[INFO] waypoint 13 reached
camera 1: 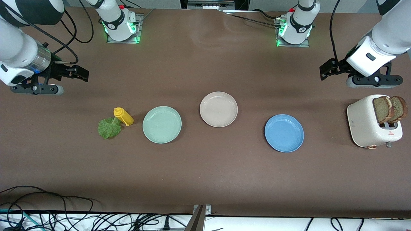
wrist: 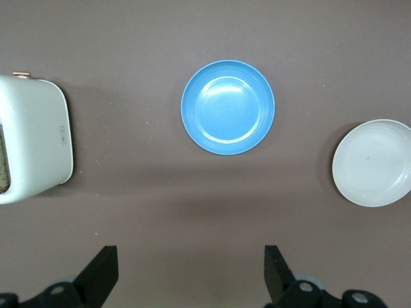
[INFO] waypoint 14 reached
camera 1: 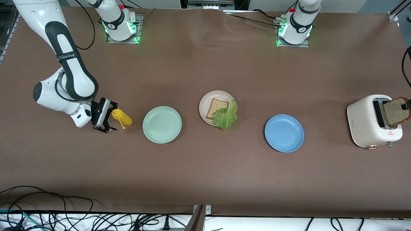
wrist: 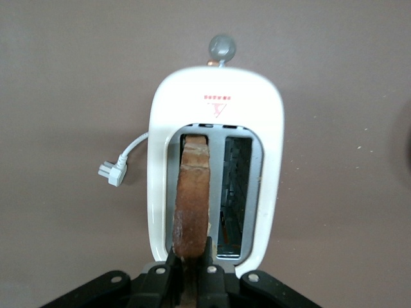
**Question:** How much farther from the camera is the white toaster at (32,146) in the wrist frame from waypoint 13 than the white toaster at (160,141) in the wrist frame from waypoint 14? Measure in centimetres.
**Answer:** 20.9

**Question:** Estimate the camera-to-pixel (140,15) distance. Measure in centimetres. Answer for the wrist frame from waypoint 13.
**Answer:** 51.8

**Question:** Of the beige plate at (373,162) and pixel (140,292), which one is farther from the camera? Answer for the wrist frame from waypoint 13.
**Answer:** pixel (140,292)

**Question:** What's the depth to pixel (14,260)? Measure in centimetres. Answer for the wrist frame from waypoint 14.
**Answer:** 43.7

